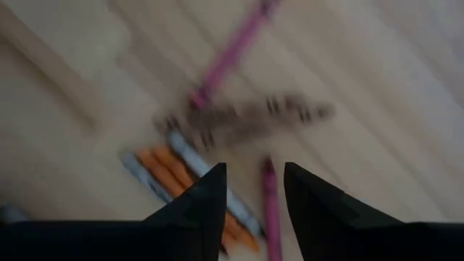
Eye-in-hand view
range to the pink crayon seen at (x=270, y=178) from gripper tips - 4.2 centimetres
